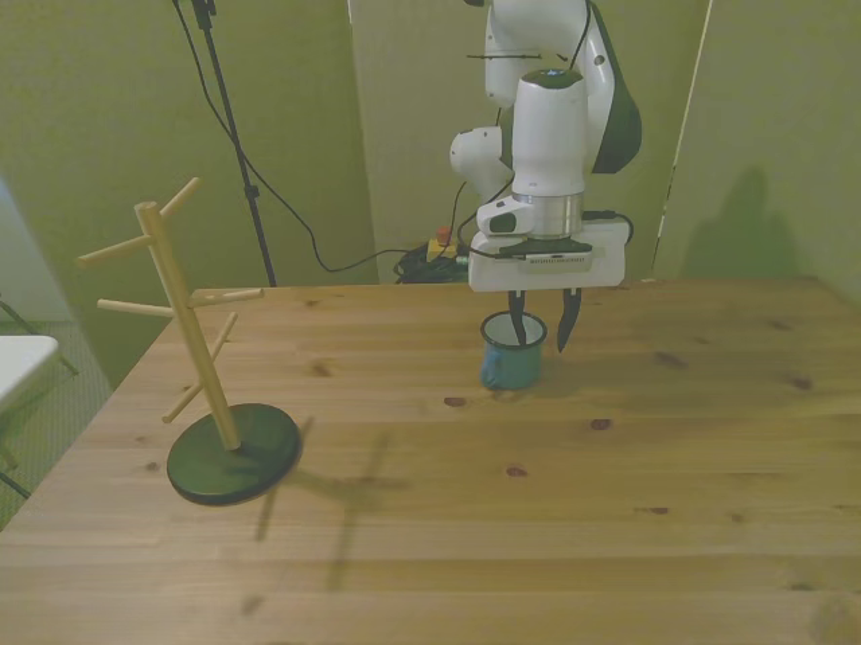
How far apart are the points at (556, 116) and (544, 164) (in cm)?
5.1
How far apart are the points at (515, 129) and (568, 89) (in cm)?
6.9
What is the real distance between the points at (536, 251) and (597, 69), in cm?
25.8
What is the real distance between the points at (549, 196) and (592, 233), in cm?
7.8
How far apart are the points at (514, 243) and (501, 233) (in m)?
0.023
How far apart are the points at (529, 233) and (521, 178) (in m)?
0.064
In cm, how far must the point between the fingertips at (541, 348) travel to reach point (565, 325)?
5.0
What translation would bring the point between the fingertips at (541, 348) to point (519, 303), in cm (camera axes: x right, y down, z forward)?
-3.7, -6.2, -4.2
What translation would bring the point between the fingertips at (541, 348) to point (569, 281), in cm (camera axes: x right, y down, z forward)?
2.3, -8.9, -6.3
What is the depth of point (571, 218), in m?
0.617
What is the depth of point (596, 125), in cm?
64.6
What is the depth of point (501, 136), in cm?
65.3
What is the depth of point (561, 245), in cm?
64.1
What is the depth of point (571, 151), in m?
0.582
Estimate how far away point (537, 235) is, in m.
0.625
